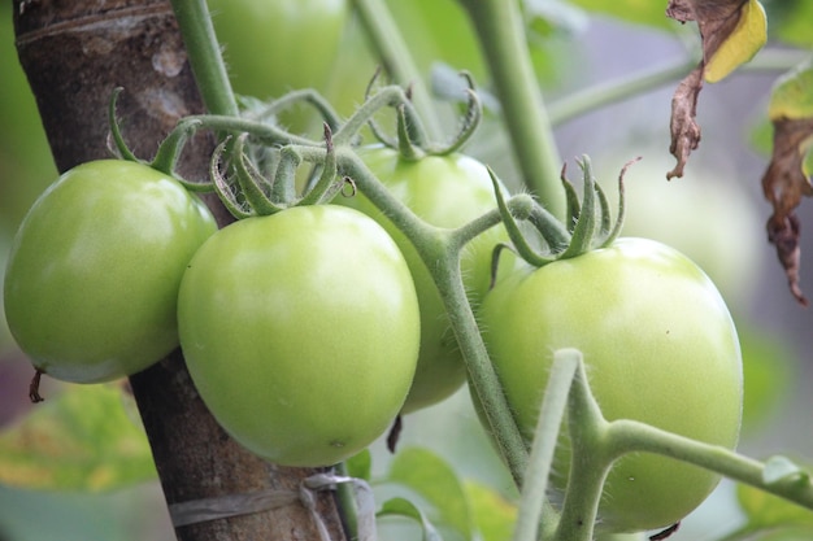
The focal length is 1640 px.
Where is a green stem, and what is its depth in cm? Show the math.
Pixel: (453, 301)
Endpoints: (350, 148), (521, 485)
Apparent size = sqrt((521 - 350)^2 + (485 - 148)^2) = 378 px
Actual size: about 8.8 cm
Depth = focal length * actual size / apparent size = 1640 * 8.8 / 378 = 38.2 cm
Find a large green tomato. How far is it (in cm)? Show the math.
Pixel: (626, 363)
Endpoints: (556, 262), (712, 488)
Apparent size = sqrt((712 - 556)^2 + (488 - 262)^2) = 275 px
Actual size: about 6.3 cm
Depth = focal length * actual size / apparent size = 1640 * 6.3 / 275 = 37.6 cm
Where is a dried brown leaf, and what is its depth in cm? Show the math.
Pixel: (685, 120)
Endpoints: (677, 175), (700, 64)
Apparent size = sqrt((700 - 677)^2 + (175 - 64)^2) = 113 px
Actual size: about 2.8 cm
Depth = focal length * actual size / apparent size = 1640 * 2.8 / 113 = 40.6 cm
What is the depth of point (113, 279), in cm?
38.1
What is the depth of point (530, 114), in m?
0.502
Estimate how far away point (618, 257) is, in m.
0.384
